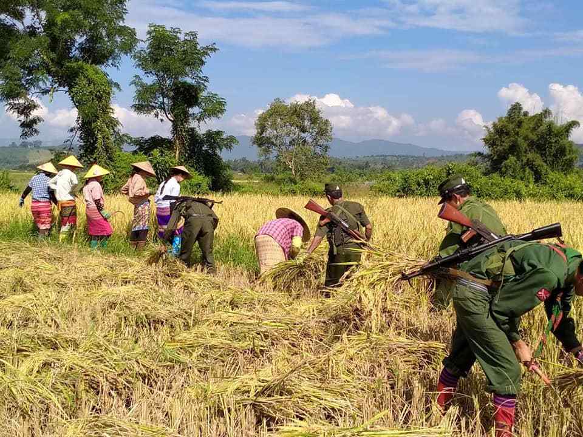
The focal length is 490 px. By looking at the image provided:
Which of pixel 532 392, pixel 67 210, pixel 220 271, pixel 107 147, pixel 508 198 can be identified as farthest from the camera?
pixel 107 147

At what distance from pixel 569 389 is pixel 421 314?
1.54m

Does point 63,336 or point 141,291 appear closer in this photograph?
point 63,336

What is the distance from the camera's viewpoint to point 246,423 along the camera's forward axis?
2793 mm

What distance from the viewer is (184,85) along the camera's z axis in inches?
1000

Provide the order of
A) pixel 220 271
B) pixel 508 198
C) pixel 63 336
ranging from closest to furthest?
pixel 63 336
pixel 220 271
pixel 508 198

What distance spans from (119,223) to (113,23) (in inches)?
715

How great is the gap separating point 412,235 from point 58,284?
4306 mm

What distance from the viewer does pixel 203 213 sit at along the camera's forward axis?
6.29 metres

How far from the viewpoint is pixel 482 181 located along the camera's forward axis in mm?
19391

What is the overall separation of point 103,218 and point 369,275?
546 centimetres

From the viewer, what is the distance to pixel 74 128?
24453 millimetres

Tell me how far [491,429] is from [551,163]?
28813 mm

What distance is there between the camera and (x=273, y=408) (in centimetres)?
291

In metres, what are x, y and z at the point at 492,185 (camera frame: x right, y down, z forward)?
(7.87, -1.30, 19.28)

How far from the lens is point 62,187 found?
8266 mm

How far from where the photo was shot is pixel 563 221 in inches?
304

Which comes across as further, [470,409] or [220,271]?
[220,271]

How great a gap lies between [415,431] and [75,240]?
7.87 metres

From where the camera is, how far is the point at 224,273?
6.62 m

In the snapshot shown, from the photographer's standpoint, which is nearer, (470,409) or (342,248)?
(470,409)

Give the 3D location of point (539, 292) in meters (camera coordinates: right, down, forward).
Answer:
(1.26, 0.38, 2.49)

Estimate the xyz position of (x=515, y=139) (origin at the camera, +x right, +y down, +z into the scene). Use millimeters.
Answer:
(12626, -4437, 27734)
